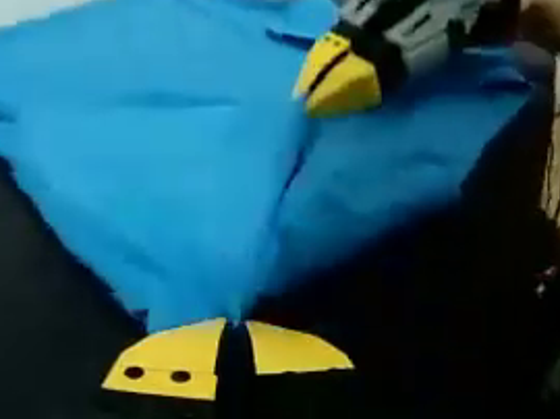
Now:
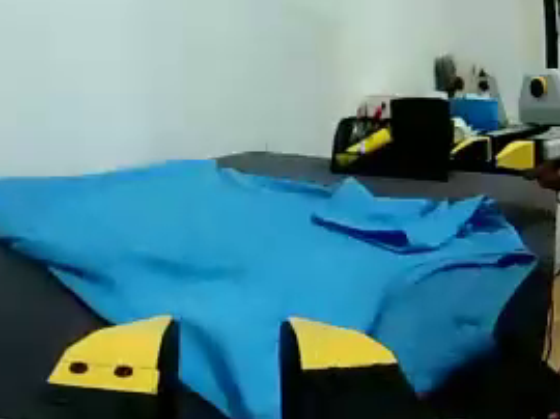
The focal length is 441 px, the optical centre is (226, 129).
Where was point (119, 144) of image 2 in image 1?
out of view
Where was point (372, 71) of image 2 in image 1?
out of view
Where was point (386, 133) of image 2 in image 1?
out of view
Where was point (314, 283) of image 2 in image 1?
[244, 106]
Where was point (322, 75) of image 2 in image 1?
out of view
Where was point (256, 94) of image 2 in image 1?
out of view
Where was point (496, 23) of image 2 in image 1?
out of view
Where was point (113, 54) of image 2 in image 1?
out of view
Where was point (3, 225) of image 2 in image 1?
out of view
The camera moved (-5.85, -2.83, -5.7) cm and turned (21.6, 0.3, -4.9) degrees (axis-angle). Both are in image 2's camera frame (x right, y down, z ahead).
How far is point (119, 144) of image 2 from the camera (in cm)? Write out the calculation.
Match in image 1: out of view, so can't triangulate
Estimated depth: about 79.2 cm
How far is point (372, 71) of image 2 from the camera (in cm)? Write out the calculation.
Match in image 1: out of view, so can't triangulate
Estimated depth: about 154.9 cm
